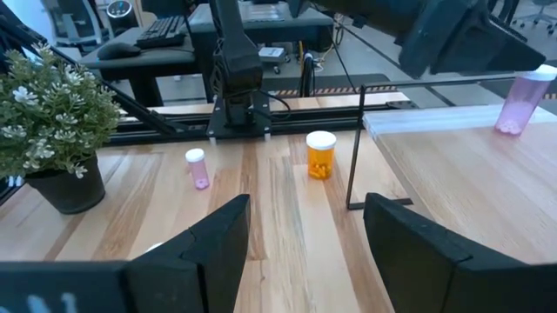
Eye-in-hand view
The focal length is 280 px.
<question>Which one, the pink bottle located at x=531, y=85 or the small orange medicine bottle located at x=319, y=139, is not the rightmost of the two?</question>
<answer>The small orange medicine bottle</answer>
<question>Cropping away the half of the image with the pink bottle located at x=531, y=85, which half would be kept, left or right?</question>
<answer>Left</answer>
<question>If the items were listed from top to bottom as they appear in the image, would the pink bottle located at x=531, y=85 come after the small orange medicine bottle located at x=319, y=139?</question>
<answer>No</answer>
<question>If the screen darkens row by row starting at the top, which of the pink bottle located at x=531, y=85 or the small orange medicine bottle located at x=319, y=139 goes dark first?</question>
<answer>The pink bottle</answer>
